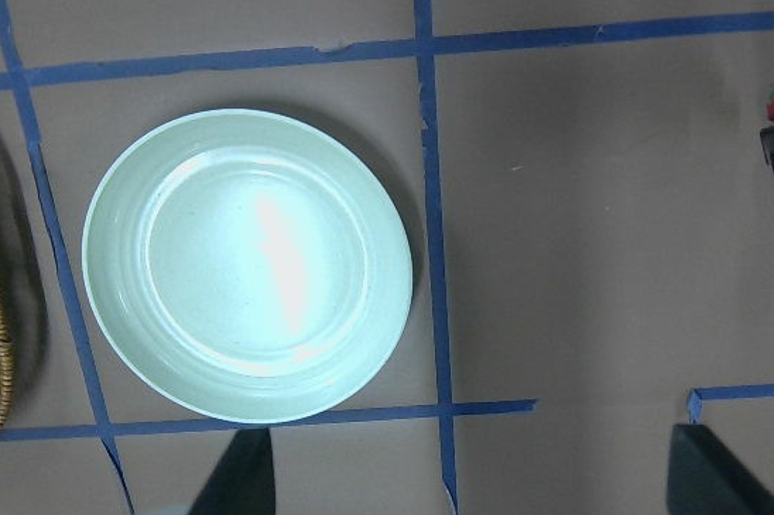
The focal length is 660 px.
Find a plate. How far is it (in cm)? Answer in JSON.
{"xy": [246, 256], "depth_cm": 41.1}
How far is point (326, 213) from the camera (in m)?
0.401
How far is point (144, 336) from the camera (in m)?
0.418
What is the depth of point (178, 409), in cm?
45.3
